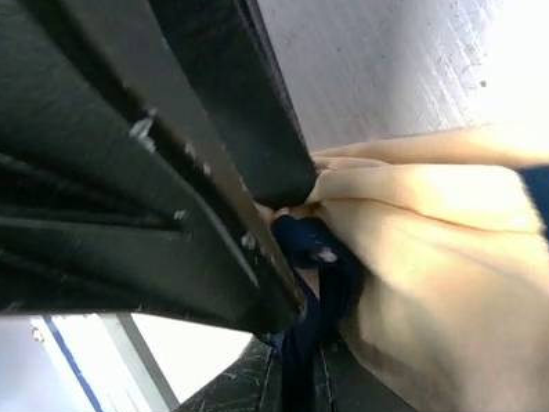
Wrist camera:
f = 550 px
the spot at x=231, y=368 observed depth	10 cm.
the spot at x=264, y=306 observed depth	9 cm.
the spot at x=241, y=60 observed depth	10 cm.
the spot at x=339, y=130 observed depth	12 cm.
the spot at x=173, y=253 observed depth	8 cm.
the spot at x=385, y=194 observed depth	11 cm.
